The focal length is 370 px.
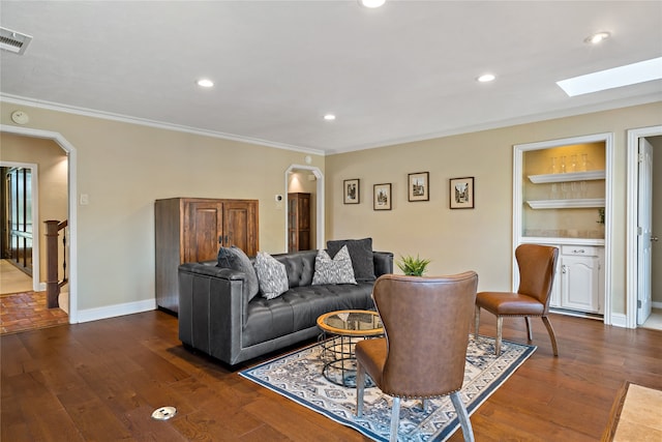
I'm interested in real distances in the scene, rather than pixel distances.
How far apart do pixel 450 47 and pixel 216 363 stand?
3.06 meters

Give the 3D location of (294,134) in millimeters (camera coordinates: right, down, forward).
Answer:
(-558, -1320, 5637)

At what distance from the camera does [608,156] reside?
414 centimetres

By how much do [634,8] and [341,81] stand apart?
2.07 m

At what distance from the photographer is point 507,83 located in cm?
345

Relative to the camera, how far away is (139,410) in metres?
2.34

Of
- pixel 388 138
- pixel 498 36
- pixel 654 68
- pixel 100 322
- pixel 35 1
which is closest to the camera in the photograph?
pixel 35 1

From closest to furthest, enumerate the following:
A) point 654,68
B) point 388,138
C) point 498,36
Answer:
point 498,36
point 654,68
point 388,138

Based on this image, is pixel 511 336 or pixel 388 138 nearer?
pixel 511 336

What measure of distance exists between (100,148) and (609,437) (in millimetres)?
5336

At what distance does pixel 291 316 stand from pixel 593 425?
2.19 metres

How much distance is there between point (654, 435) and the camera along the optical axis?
210cm

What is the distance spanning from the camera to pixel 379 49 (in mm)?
2721

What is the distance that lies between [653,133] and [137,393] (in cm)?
532

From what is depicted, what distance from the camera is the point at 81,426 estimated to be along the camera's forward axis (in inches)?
85.0

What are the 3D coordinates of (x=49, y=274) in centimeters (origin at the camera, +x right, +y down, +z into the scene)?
(-372, 71, 490)

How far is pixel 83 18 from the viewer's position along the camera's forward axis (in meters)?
2.29

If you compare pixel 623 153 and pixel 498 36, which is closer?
pixel 498 36

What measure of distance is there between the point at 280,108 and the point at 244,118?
0.69 metres

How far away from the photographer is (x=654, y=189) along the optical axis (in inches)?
190

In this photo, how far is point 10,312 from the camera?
184 inches

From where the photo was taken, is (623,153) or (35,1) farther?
(623,153)

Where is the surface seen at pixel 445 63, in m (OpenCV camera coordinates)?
(0.92, -1.27, 2.99)
